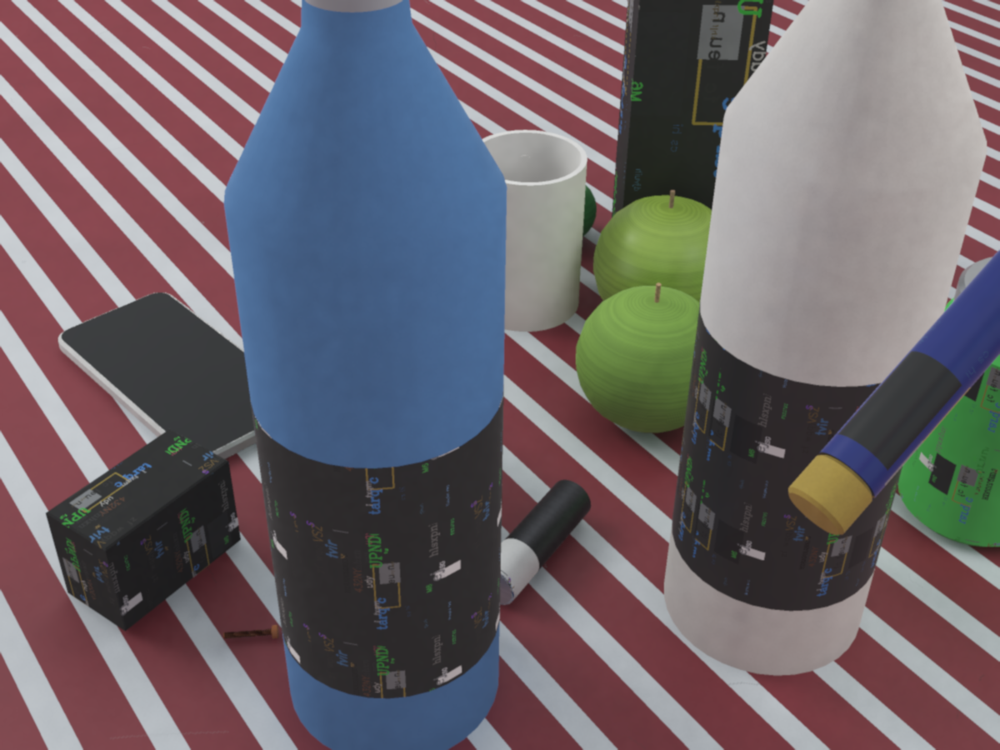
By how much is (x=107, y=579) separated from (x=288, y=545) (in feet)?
0.429

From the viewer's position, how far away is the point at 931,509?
59.7cm

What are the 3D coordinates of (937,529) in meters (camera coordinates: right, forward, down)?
(0.207, 0.599, 0.073)

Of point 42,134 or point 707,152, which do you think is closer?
point 707,152

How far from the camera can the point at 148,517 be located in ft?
1.767

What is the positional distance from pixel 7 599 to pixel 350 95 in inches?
13.06

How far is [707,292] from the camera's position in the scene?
0.469 meters

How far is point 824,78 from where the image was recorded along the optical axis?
399 millimetres

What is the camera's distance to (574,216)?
708mm

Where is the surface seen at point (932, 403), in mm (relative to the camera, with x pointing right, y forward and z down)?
(104, 305, 7)

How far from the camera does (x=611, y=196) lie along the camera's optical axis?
870 mm

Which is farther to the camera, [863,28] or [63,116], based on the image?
[63,116]

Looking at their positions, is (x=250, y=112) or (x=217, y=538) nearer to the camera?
(x=217, y=538)

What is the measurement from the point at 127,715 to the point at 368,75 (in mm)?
301

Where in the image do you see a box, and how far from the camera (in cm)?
(145, 527), 53.8 cm

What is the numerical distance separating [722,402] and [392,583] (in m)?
0.140

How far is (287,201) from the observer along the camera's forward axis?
363mm

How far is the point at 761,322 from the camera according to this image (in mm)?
442

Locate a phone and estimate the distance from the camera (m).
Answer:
(168, 371), 0.691 m
